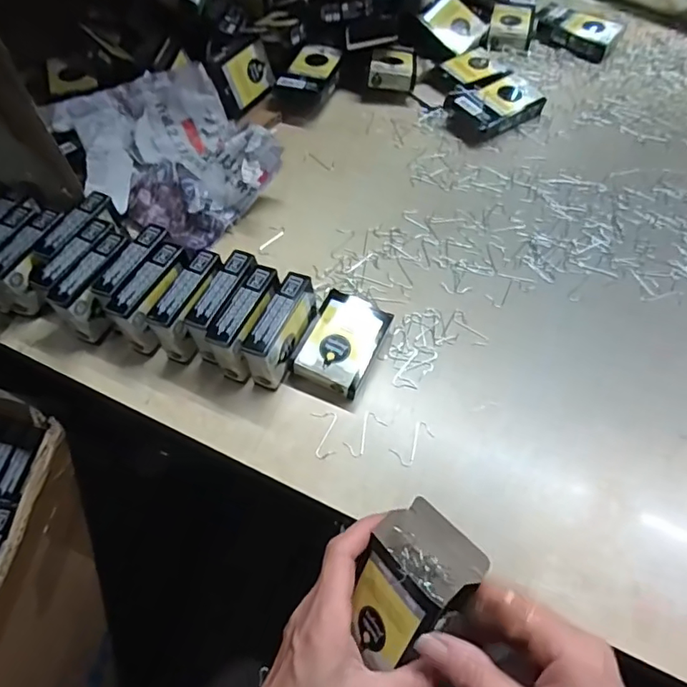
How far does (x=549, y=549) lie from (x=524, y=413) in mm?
96

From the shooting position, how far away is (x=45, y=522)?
1.383ft

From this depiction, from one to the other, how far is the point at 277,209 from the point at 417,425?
255 mm

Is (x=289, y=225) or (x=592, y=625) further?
(x=289, y=225)

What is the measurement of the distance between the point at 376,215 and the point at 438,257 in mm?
75

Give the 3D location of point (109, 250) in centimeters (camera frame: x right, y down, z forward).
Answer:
(-17.9, -7.1, 39.8)

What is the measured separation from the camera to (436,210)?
49.6cm

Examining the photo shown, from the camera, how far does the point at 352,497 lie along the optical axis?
1.185ft

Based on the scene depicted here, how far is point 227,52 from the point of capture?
1.730ft

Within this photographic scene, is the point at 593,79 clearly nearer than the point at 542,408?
No

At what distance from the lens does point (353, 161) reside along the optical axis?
1.758 feet

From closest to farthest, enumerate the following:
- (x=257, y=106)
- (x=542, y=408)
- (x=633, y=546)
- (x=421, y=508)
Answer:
(x=421, y=508) < (x=633, y=546) < (x=542, y=408) < (x=257, y=106)

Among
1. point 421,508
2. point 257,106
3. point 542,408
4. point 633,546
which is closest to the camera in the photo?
point 421,508

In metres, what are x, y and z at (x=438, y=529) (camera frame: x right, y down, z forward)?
(0.054, 0.106, 0.295)

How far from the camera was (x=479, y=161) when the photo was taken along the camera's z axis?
20.89 inches

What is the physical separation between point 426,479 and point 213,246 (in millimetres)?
276

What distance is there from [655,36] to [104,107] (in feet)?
2.13

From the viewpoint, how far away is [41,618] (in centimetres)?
43.0

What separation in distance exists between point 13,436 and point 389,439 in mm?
362

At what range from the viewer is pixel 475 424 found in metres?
0.39

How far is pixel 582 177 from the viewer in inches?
20.33

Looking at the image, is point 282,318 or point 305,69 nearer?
point 282,318

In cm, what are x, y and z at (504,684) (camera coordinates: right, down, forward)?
(7.7, 16.3, 24.9)
